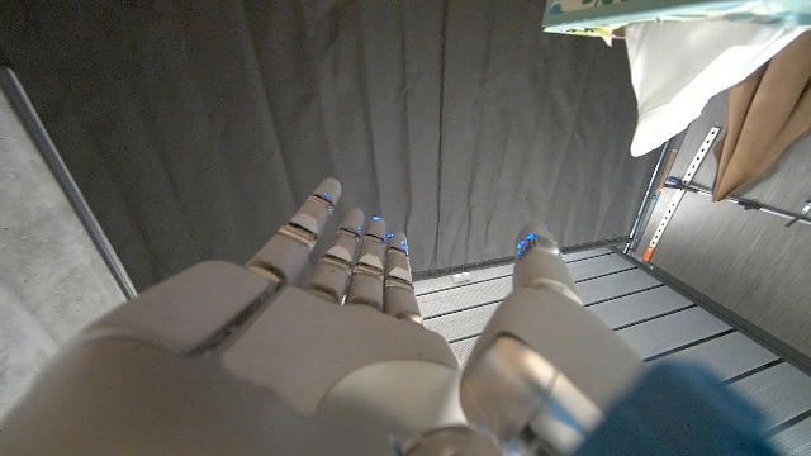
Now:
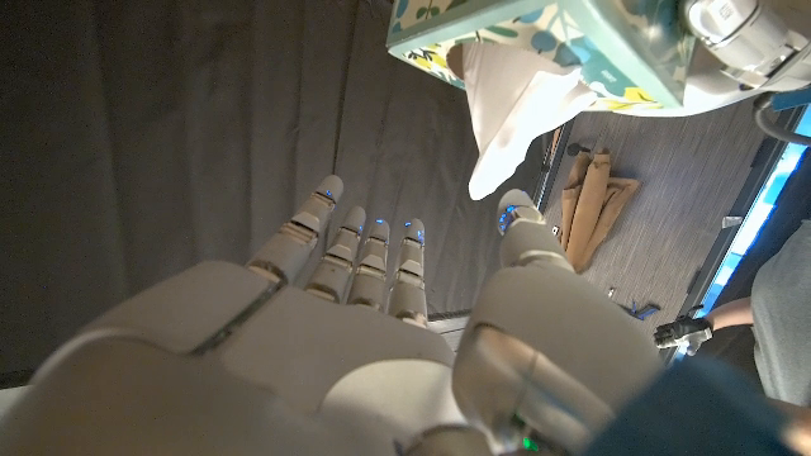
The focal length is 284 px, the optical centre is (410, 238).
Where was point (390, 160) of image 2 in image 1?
[496, 98]
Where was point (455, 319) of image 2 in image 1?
[577, 254]
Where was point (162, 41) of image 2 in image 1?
[296, 42]
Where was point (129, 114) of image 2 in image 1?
[285, 113]
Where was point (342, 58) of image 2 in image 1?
[441, 0]
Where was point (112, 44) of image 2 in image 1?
[265, 59]
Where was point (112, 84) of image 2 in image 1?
[271, 92]
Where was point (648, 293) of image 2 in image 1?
out of view
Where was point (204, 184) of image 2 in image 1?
[340, 158]
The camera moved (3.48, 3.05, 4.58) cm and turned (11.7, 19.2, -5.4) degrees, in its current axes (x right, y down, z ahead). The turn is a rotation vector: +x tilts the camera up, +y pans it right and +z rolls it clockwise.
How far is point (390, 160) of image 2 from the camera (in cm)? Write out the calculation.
Same point in image 1: (496, 98)
Lens distortion: small, but non-square pixels can throw off triangulation
Depth by eye ≈ 73.4 cm
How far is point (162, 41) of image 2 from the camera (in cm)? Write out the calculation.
Same point in image 1: (296, 42)
Lens distortion: small, but non-square pixels can throw off triangulation
Depth by eye ≈ 46.2 cm
